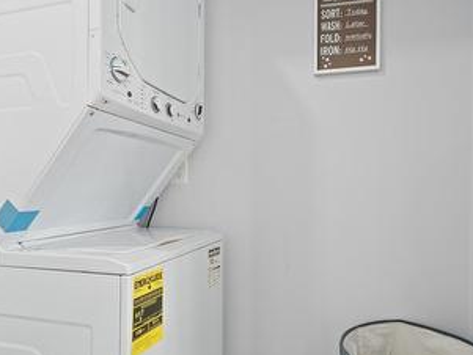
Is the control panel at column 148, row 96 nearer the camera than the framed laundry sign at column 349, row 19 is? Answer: Yes
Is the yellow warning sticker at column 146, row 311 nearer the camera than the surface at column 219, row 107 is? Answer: Yes
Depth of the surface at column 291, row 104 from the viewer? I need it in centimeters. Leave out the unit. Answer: 170.4
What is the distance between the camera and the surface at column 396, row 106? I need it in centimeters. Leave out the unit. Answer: 158.0
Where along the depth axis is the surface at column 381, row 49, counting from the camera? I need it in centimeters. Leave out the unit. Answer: 159.4
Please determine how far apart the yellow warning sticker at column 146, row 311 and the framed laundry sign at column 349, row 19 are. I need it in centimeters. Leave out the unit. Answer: 123.7
